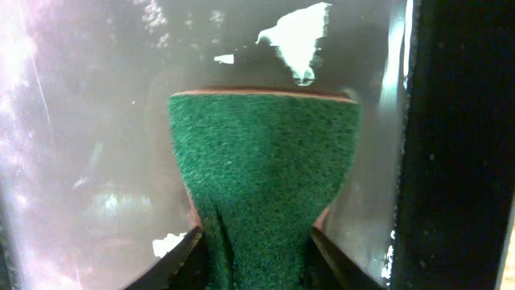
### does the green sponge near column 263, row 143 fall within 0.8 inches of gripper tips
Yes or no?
No.

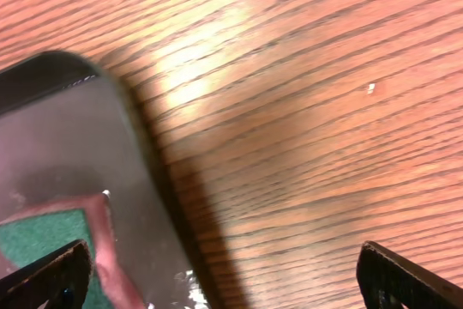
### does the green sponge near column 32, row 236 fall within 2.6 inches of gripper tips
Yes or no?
No.

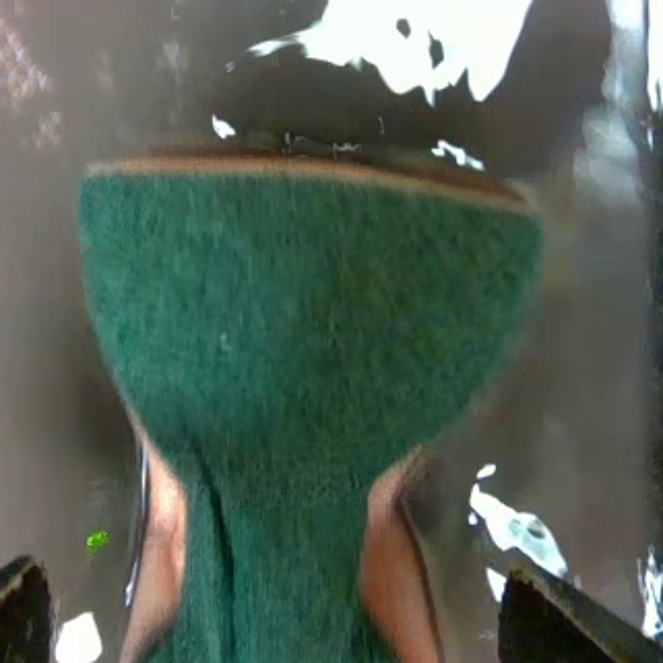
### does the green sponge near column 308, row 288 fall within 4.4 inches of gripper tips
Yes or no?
Yes.

